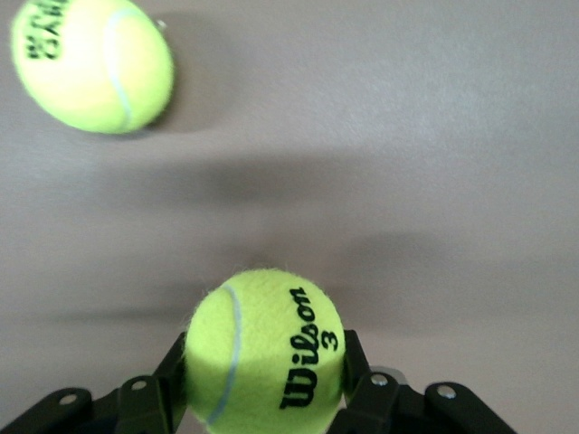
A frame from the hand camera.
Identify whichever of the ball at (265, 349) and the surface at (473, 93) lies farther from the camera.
the surface at (473, 93)

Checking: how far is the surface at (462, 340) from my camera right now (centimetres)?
22.1 cm

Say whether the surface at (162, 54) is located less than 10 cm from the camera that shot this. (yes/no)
no

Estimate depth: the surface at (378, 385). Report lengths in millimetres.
109 mm

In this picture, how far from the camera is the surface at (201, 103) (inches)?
8.1 in

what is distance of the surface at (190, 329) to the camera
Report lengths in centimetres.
12.9 cm

